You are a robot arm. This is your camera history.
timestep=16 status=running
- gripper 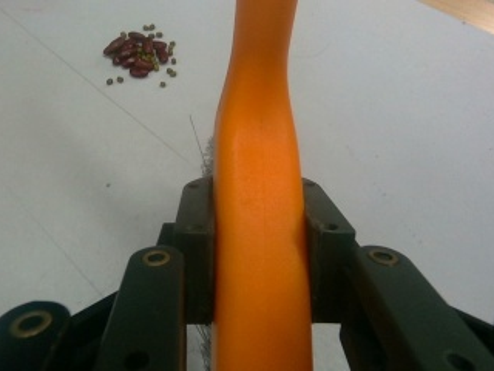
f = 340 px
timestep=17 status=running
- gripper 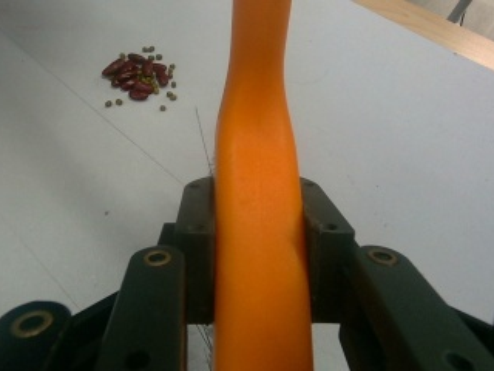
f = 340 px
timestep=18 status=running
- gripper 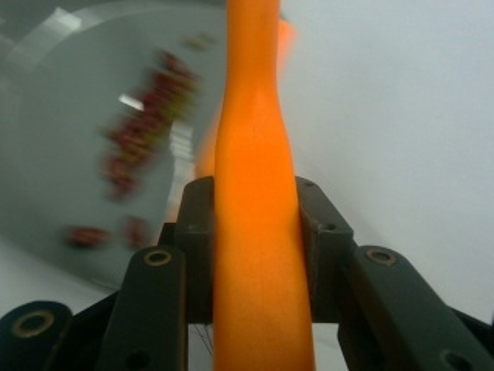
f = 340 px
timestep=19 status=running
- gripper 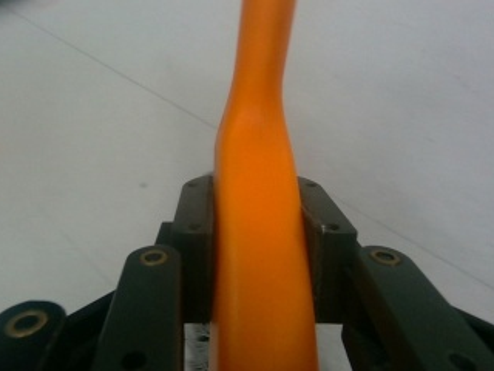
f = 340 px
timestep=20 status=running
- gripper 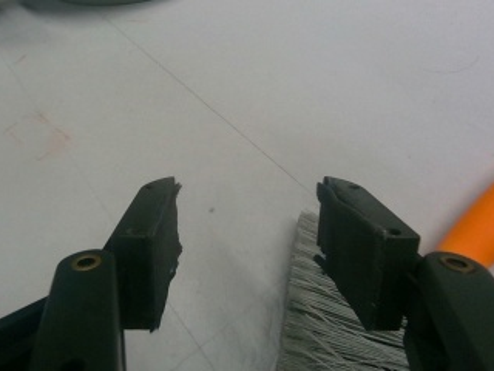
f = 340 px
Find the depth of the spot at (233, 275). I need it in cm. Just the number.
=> 16.0
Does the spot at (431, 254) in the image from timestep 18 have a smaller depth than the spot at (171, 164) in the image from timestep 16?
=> Yes
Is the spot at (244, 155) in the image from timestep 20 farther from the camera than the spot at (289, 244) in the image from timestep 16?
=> Yes
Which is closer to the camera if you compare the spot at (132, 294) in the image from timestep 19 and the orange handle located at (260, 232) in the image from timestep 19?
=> spot at (132, 294) in the image from timestep 19
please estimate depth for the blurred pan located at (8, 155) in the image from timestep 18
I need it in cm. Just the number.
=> 16.3
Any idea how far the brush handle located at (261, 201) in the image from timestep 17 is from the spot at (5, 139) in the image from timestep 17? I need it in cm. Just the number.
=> 21.3
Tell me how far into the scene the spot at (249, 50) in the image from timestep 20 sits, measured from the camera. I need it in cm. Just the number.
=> 26.0
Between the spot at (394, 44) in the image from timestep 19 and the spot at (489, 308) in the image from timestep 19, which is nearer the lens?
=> spot at (489, 308) in the image from timestep 19
